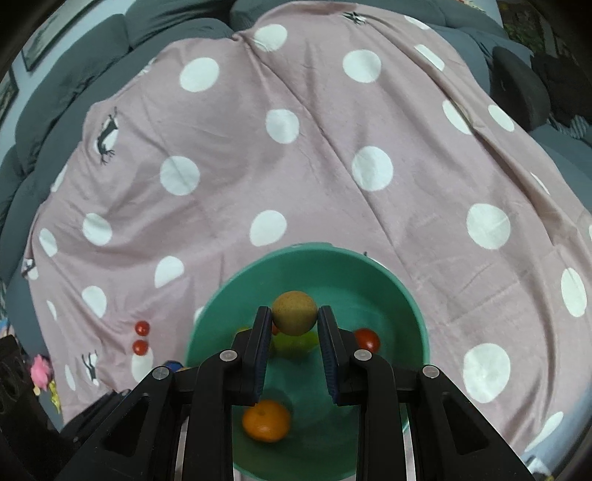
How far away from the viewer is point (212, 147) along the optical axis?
0.323 meters

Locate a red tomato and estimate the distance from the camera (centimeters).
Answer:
(367, 340), 19.2 centimeters

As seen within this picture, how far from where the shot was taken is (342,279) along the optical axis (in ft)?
0.727

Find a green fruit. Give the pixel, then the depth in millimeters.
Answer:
(292, 342), 209 millimeters

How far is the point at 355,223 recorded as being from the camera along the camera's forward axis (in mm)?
328

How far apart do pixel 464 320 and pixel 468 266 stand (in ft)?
0.224

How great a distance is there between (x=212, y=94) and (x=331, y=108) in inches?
7.60

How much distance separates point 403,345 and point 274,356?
137 millimetres

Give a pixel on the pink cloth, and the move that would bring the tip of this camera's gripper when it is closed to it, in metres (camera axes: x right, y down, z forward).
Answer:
(315, 148), offset (0.033, -0.214, 0.227)

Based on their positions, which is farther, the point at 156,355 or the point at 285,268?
the point at 156,355

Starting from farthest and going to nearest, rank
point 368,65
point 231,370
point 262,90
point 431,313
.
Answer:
1. point 262,90
2. point 368,65
3. point 431,313
4. point 231,370

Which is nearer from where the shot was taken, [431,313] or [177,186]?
[431,313]

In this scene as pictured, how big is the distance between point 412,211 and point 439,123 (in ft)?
0.491

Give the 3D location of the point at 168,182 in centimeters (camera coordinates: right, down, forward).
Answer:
(-20.7, -11.7, 32.1)

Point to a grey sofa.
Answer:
(111,44)

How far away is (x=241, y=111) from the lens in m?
0.313

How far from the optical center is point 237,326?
238mm

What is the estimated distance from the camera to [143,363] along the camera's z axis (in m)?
0.293

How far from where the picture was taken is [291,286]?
244mm

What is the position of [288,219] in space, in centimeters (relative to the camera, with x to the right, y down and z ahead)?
(-1.0, -5.5, 37.1)

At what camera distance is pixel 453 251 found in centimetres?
23.9

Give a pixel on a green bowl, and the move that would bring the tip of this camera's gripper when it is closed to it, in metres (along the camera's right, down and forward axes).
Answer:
[315, 249], offset (0.018, -0.040, 0.081)
